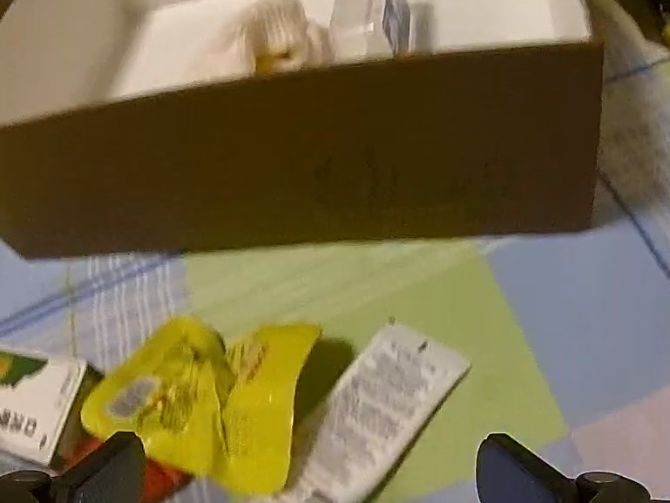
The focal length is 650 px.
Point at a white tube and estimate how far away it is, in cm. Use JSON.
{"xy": [378, 406], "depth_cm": 27.3}
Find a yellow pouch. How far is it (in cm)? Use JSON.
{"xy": [208, 410], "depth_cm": 27.0}
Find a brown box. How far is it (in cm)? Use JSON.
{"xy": [68, 126], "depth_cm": 26.9}
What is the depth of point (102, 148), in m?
0.28
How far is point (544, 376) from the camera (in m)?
0.27
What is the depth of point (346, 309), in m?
0.31
